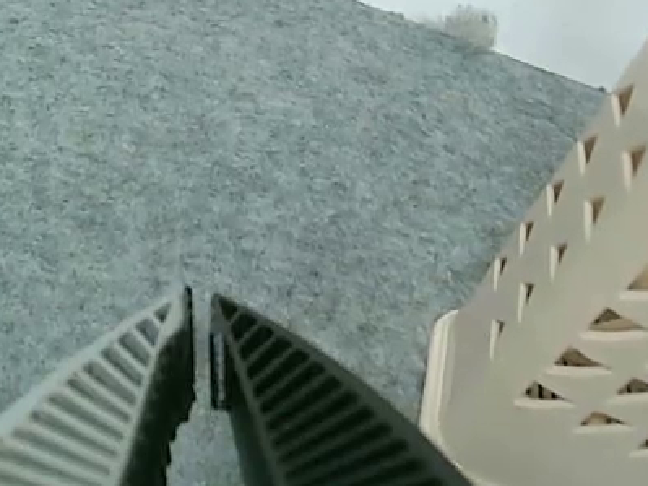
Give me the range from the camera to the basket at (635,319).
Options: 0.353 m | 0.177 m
0.177 m
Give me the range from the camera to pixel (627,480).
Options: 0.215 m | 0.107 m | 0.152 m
0.215 m
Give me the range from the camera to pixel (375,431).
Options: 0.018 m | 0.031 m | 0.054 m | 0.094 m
0.094 m
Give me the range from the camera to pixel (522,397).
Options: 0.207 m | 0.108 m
0.207 m
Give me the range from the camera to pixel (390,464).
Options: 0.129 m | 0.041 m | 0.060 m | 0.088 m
0.088 m
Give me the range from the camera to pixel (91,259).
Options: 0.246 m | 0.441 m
0.246 m
